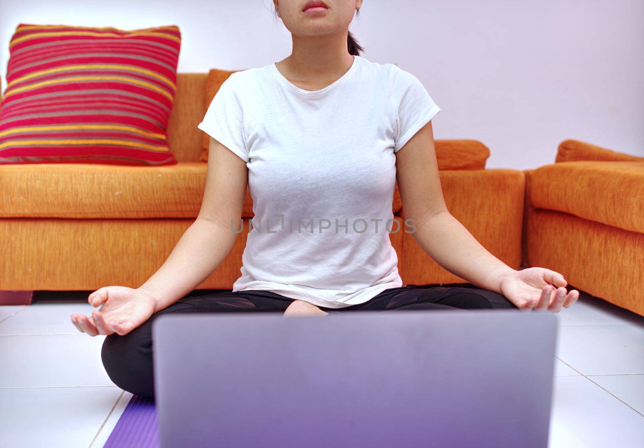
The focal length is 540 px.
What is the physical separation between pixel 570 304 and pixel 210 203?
631 mm

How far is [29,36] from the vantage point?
2.08 m

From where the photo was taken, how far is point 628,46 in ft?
9.29

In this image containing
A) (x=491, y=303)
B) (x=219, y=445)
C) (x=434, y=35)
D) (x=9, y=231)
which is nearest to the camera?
(x=219, y=445)

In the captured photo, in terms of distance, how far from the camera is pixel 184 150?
231 centimetres

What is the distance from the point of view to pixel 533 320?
46cm

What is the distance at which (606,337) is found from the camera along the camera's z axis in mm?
1450

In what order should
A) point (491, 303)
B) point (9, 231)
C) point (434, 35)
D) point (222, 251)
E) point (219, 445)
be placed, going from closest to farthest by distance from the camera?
1. point (219, 445)
2. point (491, 303)
3. point (222, 251)
4. point (9, 231)
5. point (434, 35)

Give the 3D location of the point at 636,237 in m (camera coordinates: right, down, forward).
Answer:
(0.86, 0.04, 1.48)

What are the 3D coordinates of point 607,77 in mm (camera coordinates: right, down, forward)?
(1495, -769, 2836)

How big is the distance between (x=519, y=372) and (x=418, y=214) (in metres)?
0.60

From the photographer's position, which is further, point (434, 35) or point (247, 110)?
point (434, 35)

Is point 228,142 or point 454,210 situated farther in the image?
point 454,210

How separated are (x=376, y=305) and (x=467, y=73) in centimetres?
206

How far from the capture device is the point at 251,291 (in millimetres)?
997

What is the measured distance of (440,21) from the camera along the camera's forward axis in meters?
2.68

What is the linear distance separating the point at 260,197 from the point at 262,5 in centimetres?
185

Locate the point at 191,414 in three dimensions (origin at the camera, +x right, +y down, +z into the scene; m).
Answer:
(-0.12, 0.17, 0.48)

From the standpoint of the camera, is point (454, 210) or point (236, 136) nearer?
point (236, 136)

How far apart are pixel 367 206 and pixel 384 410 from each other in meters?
0.59

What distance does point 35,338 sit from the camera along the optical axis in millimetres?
1435

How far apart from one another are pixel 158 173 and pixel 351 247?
2.90 feet

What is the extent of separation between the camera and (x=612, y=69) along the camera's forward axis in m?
2.84
